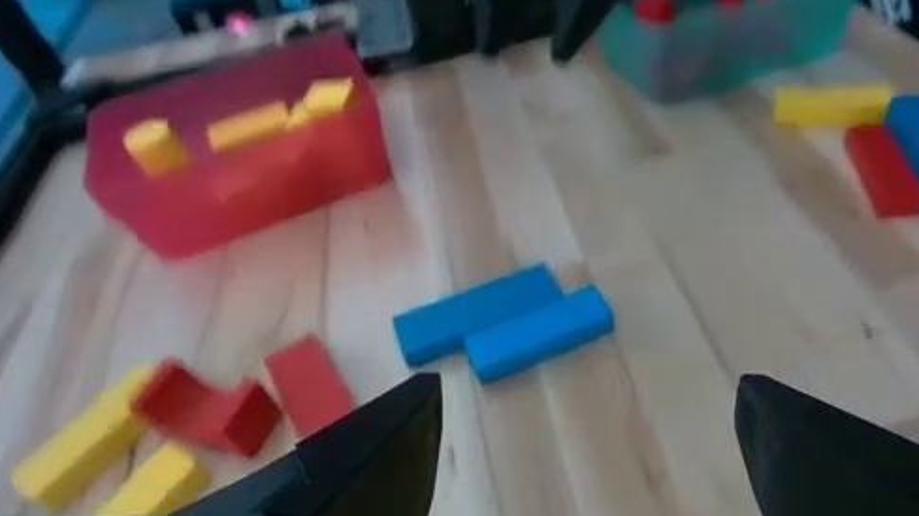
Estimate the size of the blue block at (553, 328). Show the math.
Physical size: about 7.7 cm
Edges: (470, 364), (607, 305)
Size in the image = sqrt((607 - 470)^2 + (364 - 305)^2) = 149 px
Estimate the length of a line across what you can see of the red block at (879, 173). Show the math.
Physical size: about 2.8 cm
Edges: (861, 182), (907, 161)
Size in the image = sqrt((907 - 861)^2 + (182 - 161)^2) = 51 px
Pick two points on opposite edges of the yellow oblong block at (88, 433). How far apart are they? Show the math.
Physical size: about 2.9 cm
Edges: (76, 419), (112, 461)
Size in the image = sqrt((112 - 76)^2 + (461 - 419)^2) = 55 px
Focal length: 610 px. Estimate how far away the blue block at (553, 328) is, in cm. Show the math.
Depth = focal length * physical size / size in the image = 610 * 7.7 / 149 = 31.5 cm
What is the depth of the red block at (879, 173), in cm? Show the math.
Depth = focal length * physical size / size in the image = 610 * 2.8 / 51 = 33.5 cm
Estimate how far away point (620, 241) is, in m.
0.370
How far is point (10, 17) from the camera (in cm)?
207.7
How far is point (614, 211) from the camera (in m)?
0.389
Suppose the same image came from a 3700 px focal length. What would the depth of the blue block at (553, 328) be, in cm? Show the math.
Depth = focal length * physical size / size in the image = 3700 * 7.7 / 149 = 191.2 cm
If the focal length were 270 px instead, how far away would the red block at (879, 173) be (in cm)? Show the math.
Depth = focal length * physical size / size in the image = 270 * 2.8 / 51 = 14.8 cm
